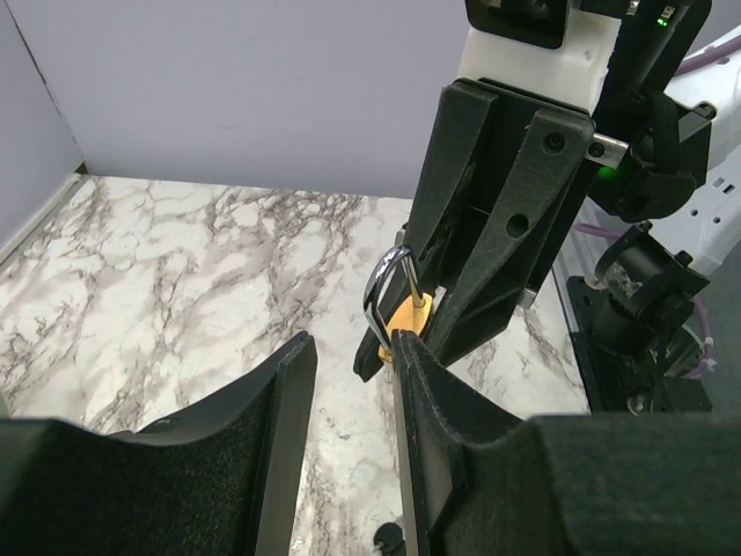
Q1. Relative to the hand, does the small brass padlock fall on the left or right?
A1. right

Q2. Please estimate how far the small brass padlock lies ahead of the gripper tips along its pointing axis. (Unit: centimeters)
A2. about 1.9 cm

